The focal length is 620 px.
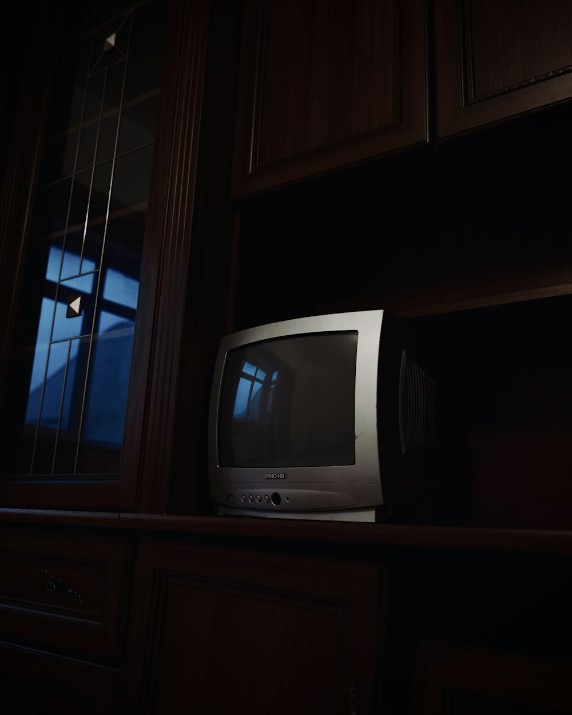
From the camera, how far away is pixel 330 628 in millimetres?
827

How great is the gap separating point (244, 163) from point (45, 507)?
912 mm

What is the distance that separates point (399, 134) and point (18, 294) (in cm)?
108

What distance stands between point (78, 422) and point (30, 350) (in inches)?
12.2

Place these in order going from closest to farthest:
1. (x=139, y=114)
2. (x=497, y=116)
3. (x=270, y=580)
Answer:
1. (x=270, y=580)
2. (x=497, y=116)
3. (x=139, y=114)

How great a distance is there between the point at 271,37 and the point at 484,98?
0.61m

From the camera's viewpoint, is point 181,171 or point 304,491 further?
point 181,171

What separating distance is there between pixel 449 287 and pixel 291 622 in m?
0.87

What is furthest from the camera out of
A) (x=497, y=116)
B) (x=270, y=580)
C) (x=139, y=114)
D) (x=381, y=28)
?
(x=139, y=114)

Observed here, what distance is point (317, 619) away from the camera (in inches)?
33.2

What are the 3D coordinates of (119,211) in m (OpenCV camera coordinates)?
(-0.41, -0.36, 1.52)

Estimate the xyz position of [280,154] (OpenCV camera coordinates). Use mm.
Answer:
(-12, -449, 1366)

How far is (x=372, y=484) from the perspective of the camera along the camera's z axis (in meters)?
0.99

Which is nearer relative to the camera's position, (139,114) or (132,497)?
(132,497)

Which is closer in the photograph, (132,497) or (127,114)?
(132,497)

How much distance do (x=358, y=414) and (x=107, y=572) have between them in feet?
1.76

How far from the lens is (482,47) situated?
1.13 metres

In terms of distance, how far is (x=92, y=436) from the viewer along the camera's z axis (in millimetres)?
1393

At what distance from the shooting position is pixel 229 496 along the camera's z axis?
1.17 metres

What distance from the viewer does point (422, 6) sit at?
122cm

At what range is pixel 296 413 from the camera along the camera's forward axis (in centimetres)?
112

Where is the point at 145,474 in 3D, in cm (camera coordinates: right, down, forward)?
(-28, 23, 123)

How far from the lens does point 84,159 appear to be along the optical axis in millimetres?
1665
